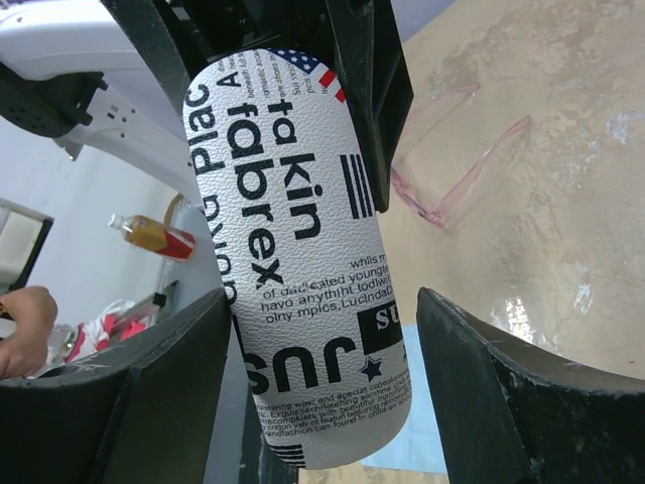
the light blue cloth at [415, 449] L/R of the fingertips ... right
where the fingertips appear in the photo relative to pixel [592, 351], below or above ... above
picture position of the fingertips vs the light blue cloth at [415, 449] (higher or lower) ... higher
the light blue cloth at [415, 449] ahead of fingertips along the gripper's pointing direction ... 0.01 m
